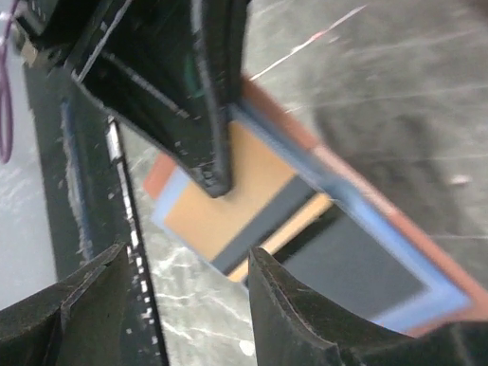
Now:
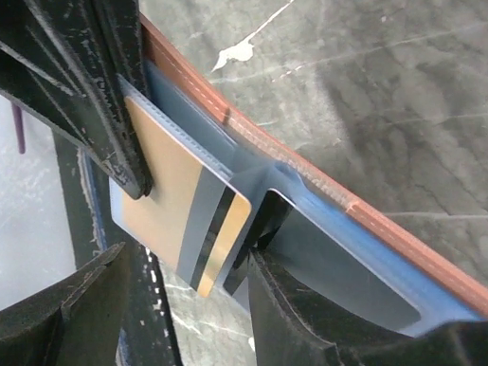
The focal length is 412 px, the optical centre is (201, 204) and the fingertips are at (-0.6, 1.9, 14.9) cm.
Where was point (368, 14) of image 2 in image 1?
[358, 72]
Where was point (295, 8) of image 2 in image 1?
[295, 59]
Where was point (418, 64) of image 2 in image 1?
[397, 116]
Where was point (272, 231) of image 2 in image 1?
[312, 235]
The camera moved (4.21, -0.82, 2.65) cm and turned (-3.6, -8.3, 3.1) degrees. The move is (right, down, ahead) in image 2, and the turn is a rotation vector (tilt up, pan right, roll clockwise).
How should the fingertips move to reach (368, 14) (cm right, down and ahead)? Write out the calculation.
Match in image 1: (358, 72)
Lens distortion: small
With the camera's turn undone = (358, 72) rotated by (3.6, 8.3, -3.1) degrees = (427, 21)
Parallax in x = 427 - 368 = 59 px
Pixels from centre = 427 - 201 = 226 px
Depth = (focal length * move right - pixels from centre * move ahead) / parallax = (412 * 4.21 - 226 * 2.65) / 59 = (1734.52 - 598.9) / 59 = 1135.62 / 59 = 19.2 cm
Right of the camera = (x - centre x) * depth / focal length = (368 - 201) * 19.2 / 412 = 7.8 cm
Down from the camera = (y - centre y) * depth / focal length = (14 - 204) * 19.2 / 412 = -8.9 cm
Offset = (right, down, depth) - fingertips = (7.8, -8.9, 19.2) - (-0.6, 1.9, 14.9) = (8.4, -10.8, 4.3) cm
Between the fingers? no
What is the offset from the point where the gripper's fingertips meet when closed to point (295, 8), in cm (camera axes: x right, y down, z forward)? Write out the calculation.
Match in image 1: (295, 59)
Lens distortion: small
With the camera's turn undone = (295, 59) rotated by (3.6, 8.3, -3.1) degrees = (354, 15)
Parallax in x = 354 - 295 = 59 px
Pixels from centre = 354 - 201 = 153 px
Depth = (focal length * move right - pixels from centre * move ahead) / parallax = (412 * 4.21 - 153 * 2.65) / 59 = (1734.52 - 405.45) / 59 = 1329.07 / 59 = 22.5 cm
Right of the camera = (x - centre x) * depth / focal length = (295 - 201) * 22.5 / 412 = 5.1 cm
Down from the camera = (y - centre y) * depth / focal length = (8 - 204) * 22.5 / 412 = -10.7 cm
Offset = (right, down, depth) - fingertips = (5.1, -10.7, 22.5) - (-0.6, 1.9, 14.9) = (5.7, -12.6, 7.6) cm
Between the fingers? no
